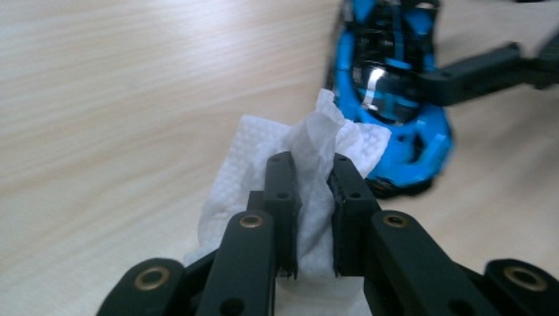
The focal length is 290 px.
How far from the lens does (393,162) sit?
139 millimetres

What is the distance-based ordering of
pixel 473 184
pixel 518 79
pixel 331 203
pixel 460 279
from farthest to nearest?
pixel 473 184
pixel 518 79
pixel 331 203
pixel 460 279

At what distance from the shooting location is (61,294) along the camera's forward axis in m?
0.111

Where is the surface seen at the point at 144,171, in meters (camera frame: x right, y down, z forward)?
(-0.067, 0.007, 0.141)

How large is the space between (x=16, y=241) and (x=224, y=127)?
104 mm

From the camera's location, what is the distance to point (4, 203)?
0.126 m

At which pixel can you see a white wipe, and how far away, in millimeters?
(317,138), 90 millimeters

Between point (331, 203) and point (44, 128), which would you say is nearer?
point (331, 203)

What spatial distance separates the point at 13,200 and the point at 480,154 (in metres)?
0.247

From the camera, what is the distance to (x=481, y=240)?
0.145 metres

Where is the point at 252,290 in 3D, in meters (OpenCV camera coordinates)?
(-0.005, 0.022, 0.048)

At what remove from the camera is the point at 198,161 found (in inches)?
5.81

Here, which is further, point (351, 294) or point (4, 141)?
point (4, 141)

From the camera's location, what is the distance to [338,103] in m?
0.148

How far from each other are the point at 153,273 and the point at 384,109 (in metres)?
0.131

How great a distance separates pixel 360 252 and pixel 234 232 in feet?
0.110

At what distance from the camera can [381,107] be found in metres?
0.148

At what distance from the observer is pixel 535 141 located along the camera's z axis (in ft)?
0.607
